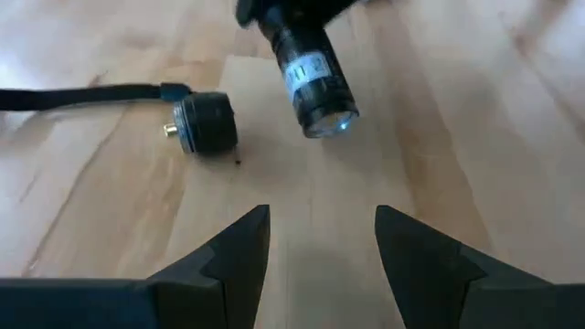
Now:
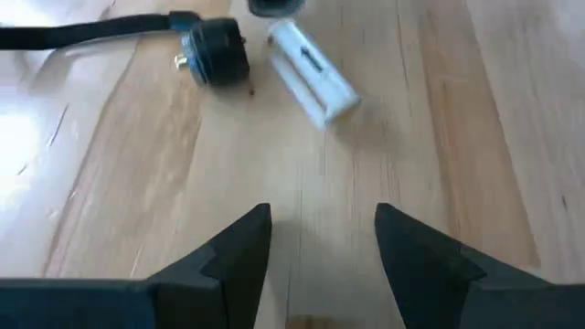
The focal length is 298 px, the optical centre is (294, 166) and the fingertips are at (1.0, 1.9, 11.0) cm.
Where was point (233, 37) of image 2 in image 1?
[224, 108]
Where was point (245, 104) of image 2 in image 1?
[231, 173]
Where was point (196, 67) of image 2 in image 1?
[184, 135]
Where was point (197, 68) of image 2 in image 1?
[186, 136]
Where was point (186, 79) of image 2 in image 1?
[172, 148]
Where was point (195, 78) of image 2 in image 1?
[182, 145]
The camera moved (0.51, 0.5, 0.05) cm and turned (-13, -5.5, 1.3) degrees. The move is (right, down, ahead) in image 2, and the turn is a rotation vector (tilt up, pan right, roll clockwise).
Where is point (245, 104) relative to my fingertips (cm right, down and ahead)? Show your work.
In image 1: (231, 173)
Lens distortion: small, but the shift is too small to rely on once the turn is undone
Depth ≈ 13.9 cm
Right of the camera = (x − centre x) × depth ÷ focal length = (245 − 294) × 13.9 ÷ 298 = -2.3 cm
Down from the camera = (y − centre y) × depth ÷ focal length = (104 − 166) × 13.9 ÷ 298 = -2.9 cm
From the fingertips = (right, down, depth) − fingertips = (-2.3, -2.9, 13.9) − (1.0, 1.9, 11.0) = (-3.3, -4.8, 2.9) cm
If I closed now, would that point be between the fingertips? no
